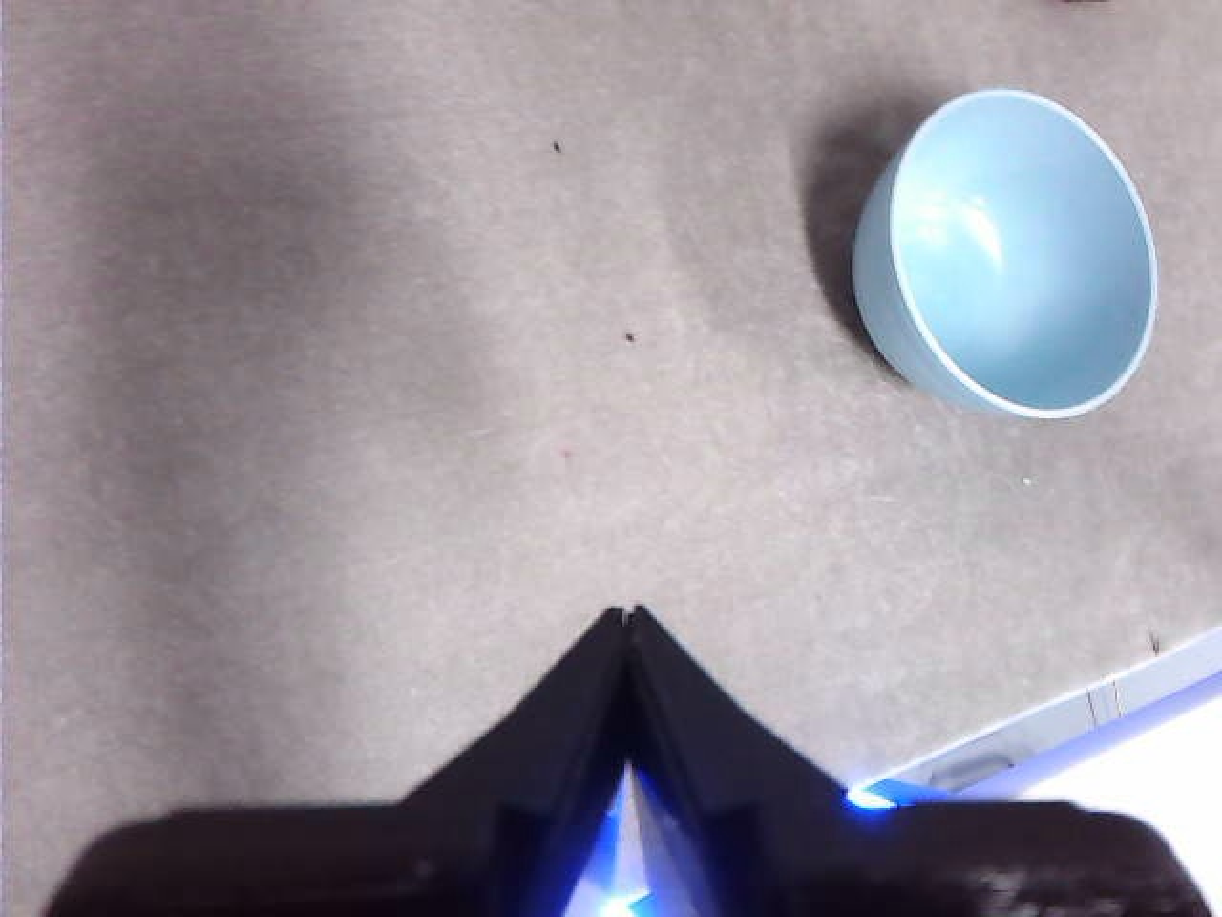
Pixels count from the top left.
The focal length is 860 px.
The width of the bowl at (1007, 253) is 12 cm.
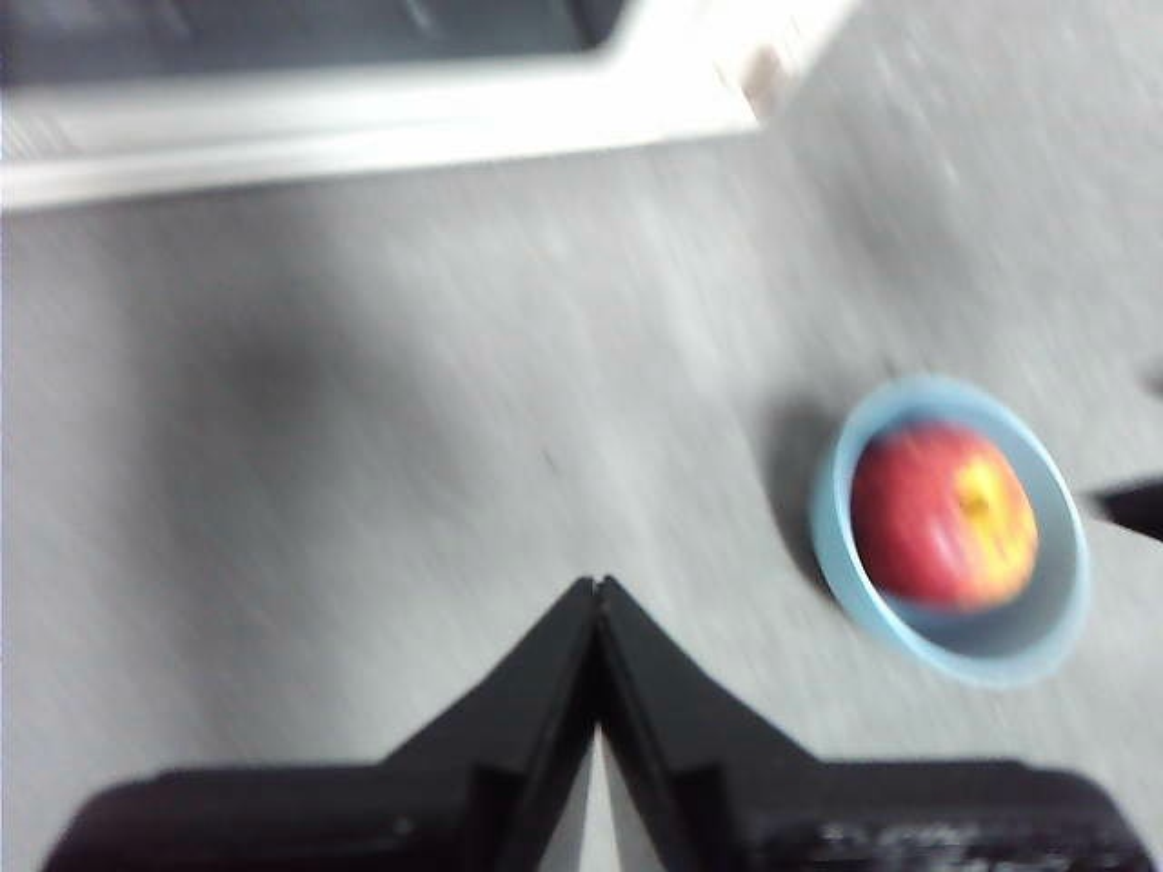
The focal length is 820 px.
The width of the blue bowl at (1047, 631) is 12 cm.
